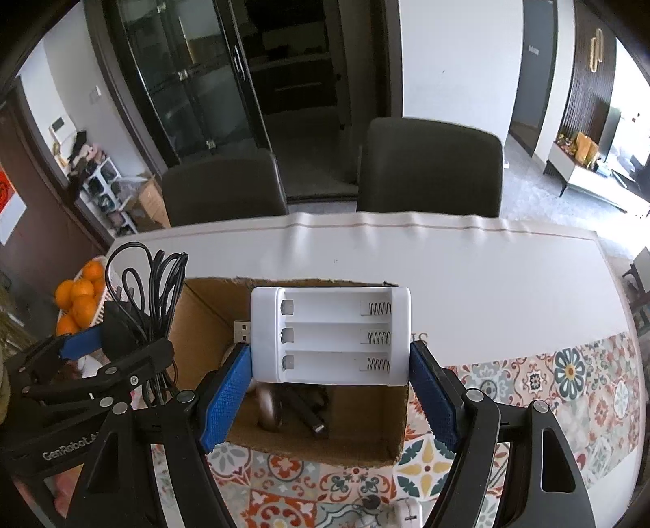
Operator: How far is the surface at column 240, row 447 located from the surface at column 450, row 93?
Robot: ~140.4 centimeters
Operator: Quick check: how far is the surface at column 379, row 334 from the surface at column 229, row 479?
Robot: ~33.1 centimeters
Operator: Report the depth value at the surface at column 187, row 215.
Robot: ~57.8 centimeters
Operator: camera to the surface at column 229, row 479 distance pls
Robot: ~24.5 centimeters
Operator: Which is closer to the camera if you compare the surface at column 191, row 163 and the surface at column 450, row 93?
Robot: the surface at column 191, row 163
Operator: As seen in the photo, which lies farther from the camera: the surface at column 379, row 334 or the surface at column 240, row 447?
Robot: the surface at column 240, row 447
Operator: Report the depth value at the surface at column 355, row 130.
Robot: ~128.4 centimeters
